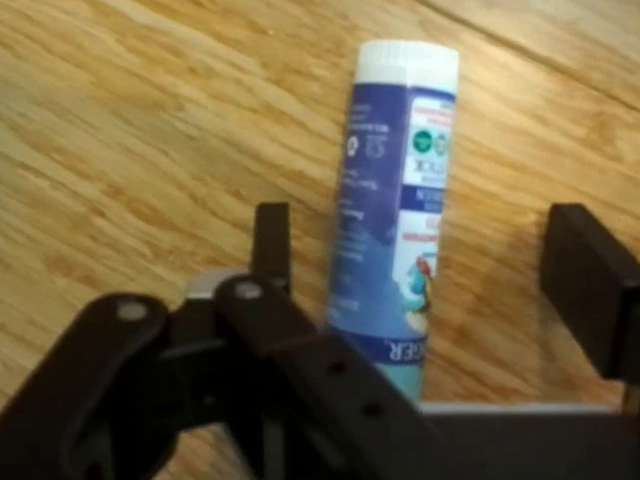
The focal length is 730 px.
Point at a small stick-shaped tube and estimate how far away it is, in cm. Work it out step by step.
Pixel: (389, 207)
Endpoints: (336, 211), (440, 224)
Apparent size = sqrt((440 - 336)^2 + (224 - 211)^2) = 105 px
Actual size ≈ 2.4 cm
Depth = focal length * actual size / apparent size = 730 * 2.4 / 105 = 16.7 cm
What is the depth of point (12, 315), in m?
0.194
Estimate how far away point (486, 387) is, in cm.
17.5
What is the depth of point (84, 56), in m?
0.192
